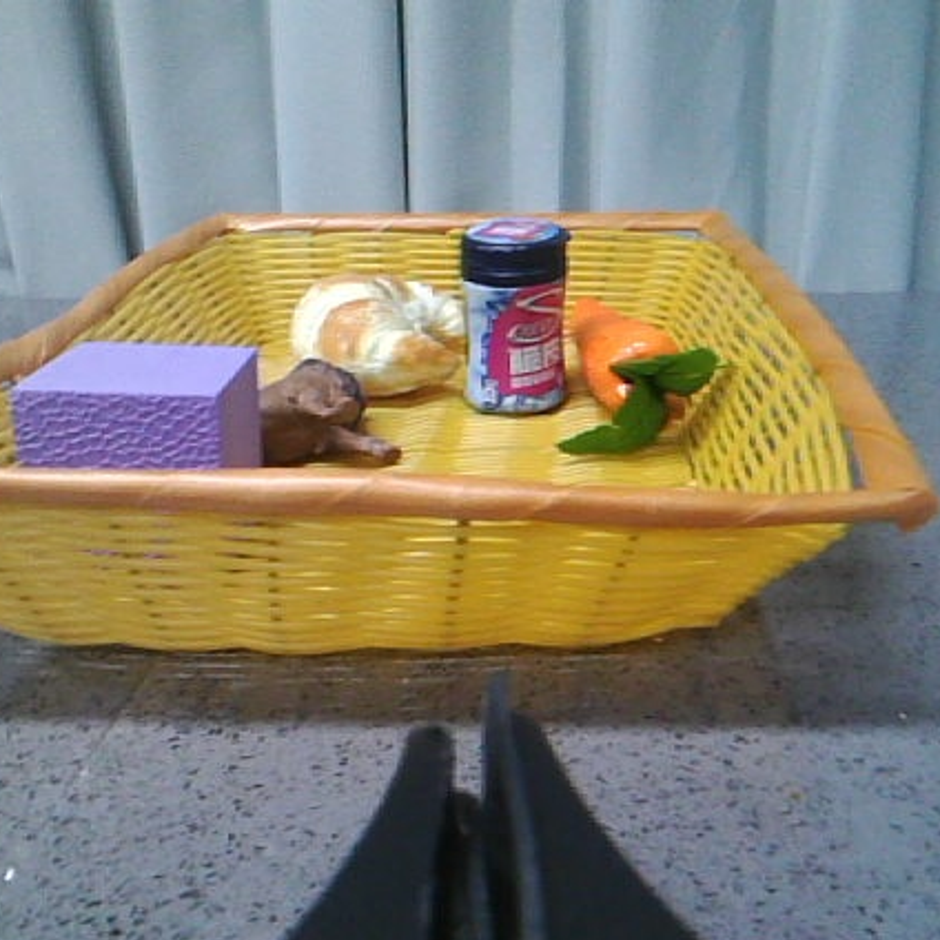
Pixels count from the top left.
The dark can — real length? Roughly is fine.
9 cm
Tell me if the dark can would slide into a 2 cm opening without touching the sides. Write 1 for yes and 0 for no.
0
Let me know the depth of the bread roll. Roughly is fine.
50 cm
